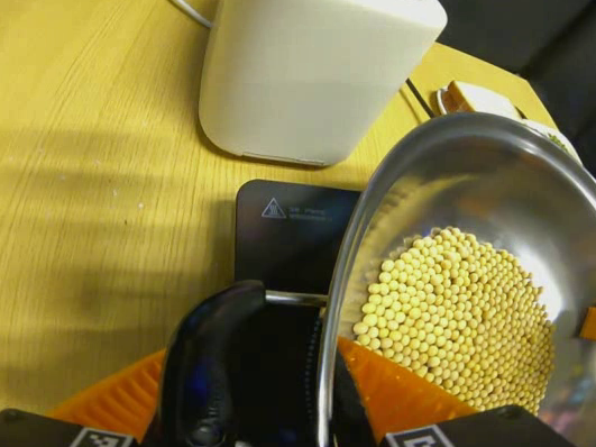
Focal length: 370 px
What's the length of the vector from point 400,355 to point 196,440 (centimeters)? 12.7cm
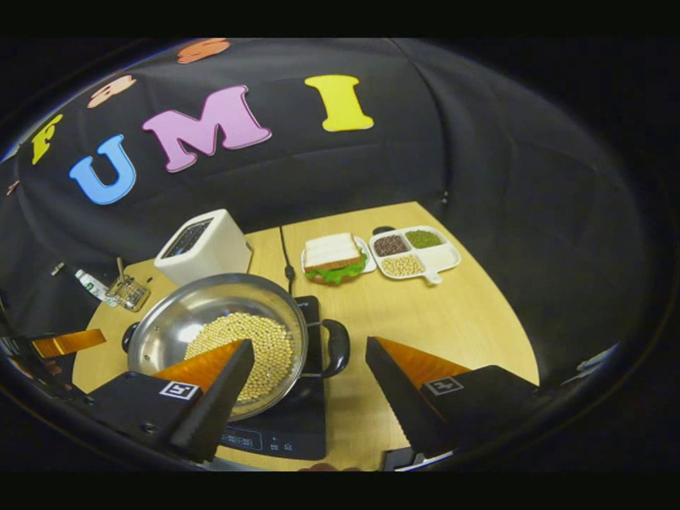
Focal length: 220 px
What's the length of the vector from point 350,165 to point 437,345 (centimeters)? 54.9cm
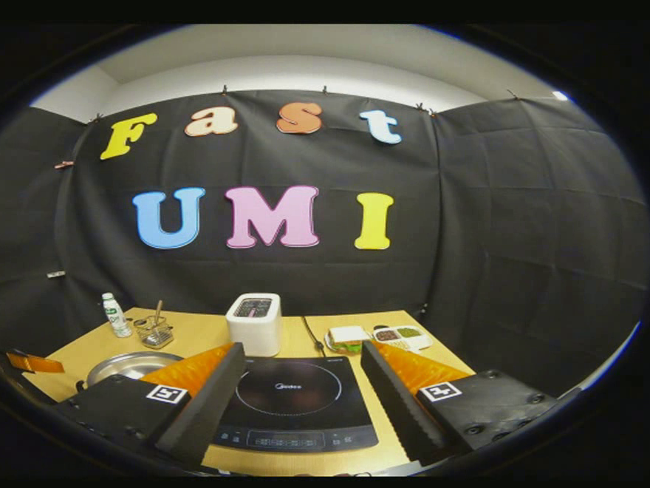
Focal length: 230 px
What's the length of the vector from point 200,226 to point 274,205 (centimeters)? 31.7cm
